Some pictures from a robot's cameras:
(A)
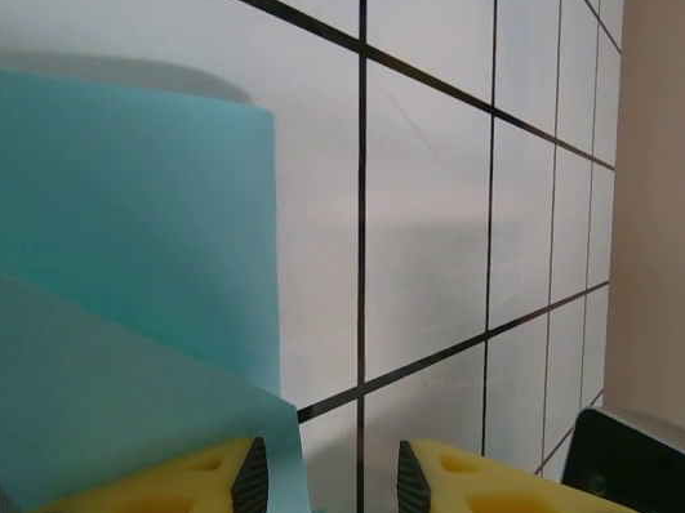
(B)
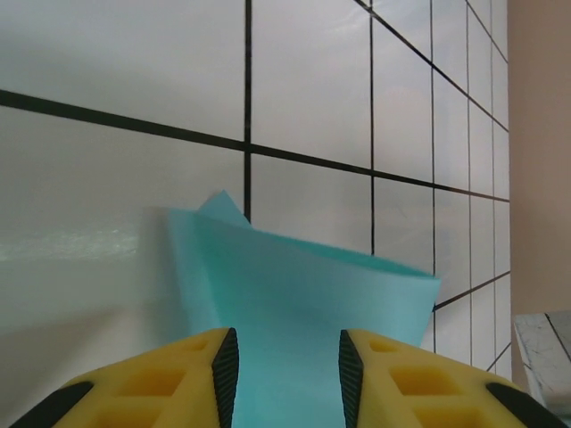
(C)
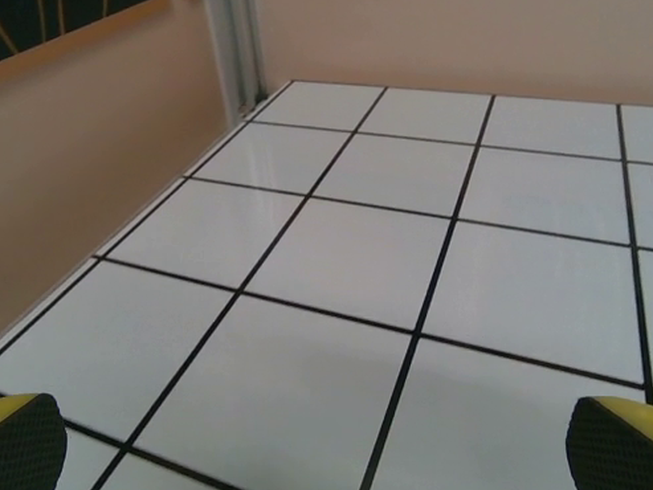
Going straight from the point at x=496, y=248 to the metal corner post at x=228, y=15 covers 13.5 inches.
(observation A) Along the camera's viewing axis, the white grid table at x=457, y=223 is 8.1 inches out.
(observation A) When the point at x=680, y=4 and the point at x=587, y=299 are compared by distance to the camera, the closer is the point at x=587, y=299.
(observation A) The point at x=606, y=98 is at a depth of 16.7 inches.
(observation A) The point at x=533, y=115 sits 10.8 inches from the camera.
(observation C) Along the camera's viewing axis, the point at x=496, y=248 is 12.1 inches out.
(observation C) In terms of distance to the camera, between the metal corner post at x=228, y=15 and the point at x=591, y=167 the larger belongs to the metal corner post at x=228, y=15.
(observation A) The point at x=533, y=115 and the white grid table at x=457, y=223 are 4.3 inches apart.
